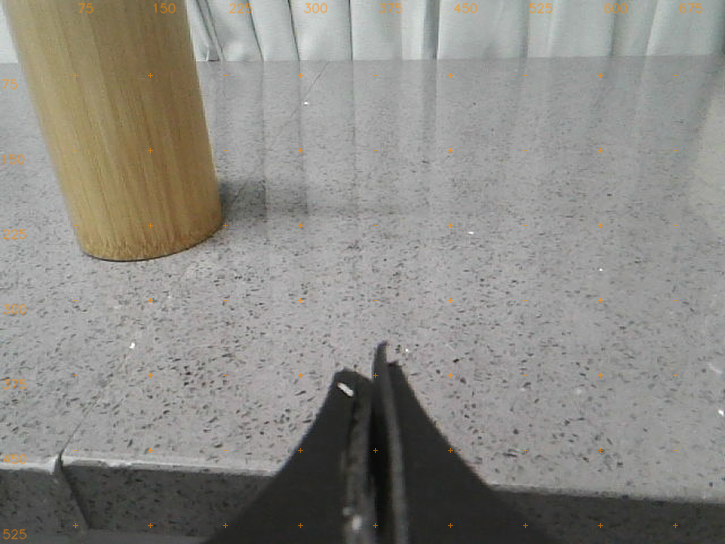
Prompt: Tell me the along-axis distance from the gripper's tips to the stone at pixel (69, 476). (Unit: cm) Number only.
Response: 5.1

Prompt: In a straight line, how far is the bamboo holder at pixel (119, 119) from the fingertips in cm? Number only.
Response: 20.8

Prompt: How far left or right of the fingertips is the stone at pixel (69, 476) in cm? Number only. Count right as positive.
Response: -9.9

